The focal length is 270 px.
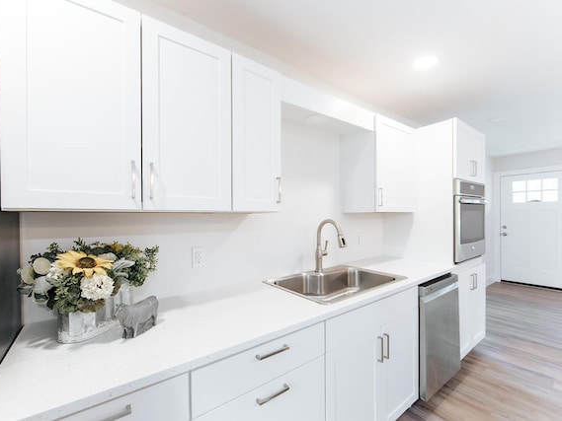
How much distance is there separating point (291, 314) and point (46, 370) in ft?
2.74

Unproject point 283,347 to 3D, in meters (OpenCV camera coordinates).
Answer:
(0.01, 0.53, 1.04)

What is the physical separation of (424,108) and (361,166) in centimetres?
132

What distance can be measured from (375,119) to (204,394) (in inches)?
81.4

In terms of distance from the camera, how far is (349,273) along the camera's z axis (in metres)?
2.09

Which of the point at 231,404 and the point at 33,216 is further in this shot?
the point at 33,216

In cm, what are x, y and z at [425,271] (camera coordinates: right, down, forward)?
(105, 45, 200)

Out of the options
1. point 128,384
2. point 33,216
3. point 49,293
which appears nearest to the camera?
point 128,384

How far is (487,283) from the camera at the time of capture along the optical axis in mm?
4950

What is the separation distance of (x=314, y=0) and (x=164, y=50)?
0.84 m

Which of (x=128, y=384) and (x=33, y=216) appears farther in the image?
(x=33, y=216)

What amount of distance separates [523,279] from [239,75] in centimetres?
613

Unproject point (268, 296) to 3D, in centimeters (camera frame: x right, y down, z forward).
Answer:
(-7, 46, 142)

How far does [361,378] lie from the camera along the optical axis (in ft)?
4.57

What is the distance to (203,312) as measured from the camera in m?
1.18

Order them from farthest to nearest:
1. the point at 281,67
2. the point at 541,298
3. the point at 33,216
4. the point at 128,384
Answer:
the point at 541,298, the point at 281,67, the point at 33,216, the point at 128,384

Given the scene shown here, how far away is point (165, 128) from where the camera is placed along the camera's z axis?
42.1 inches

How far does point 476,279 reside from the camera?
8.22 ft

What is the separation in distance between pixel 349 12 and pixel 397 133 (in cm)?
110

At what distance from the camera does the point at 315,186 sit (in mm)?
2128

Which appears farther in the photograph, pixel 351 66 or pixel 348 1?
pixel 351 66

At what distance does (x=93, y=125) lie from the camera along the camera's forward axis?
921 mm

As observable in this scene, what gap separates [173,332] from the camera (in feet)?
3.18
